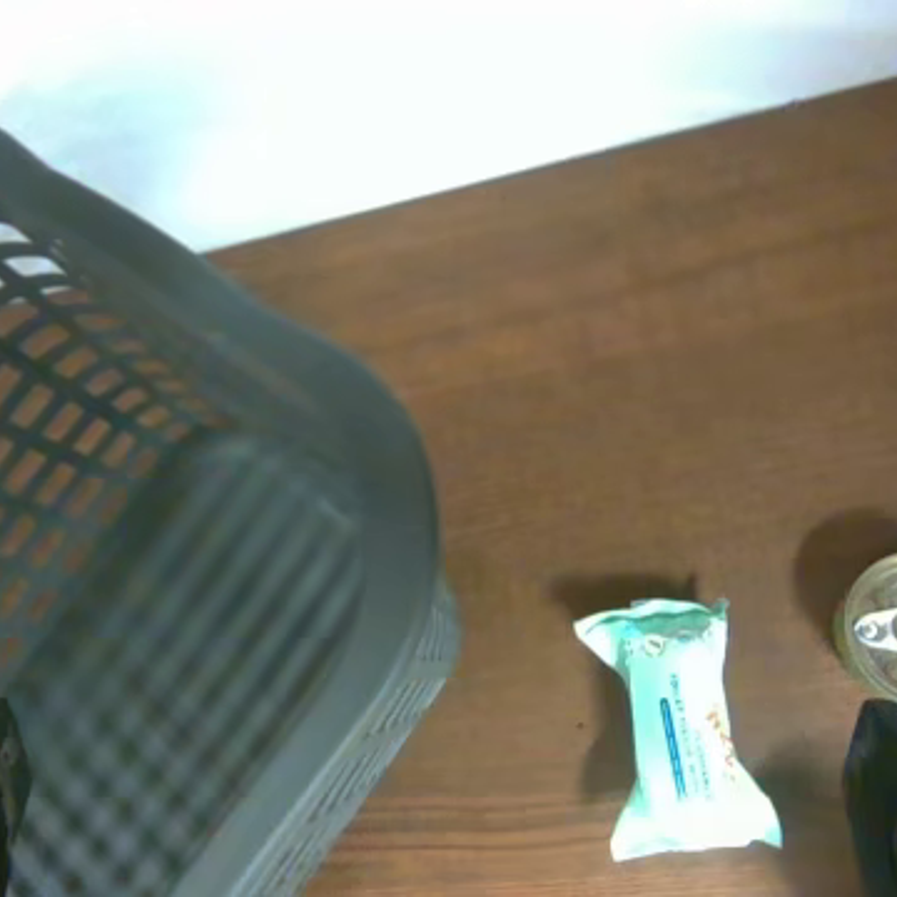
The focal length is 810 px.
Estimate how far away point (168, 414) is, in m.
0.492
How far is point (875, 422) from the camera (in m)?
0.452
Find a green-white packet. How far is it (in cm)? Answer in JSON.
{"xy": [698, 808], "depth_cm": 39.0}
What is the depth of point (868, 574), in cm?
40.1
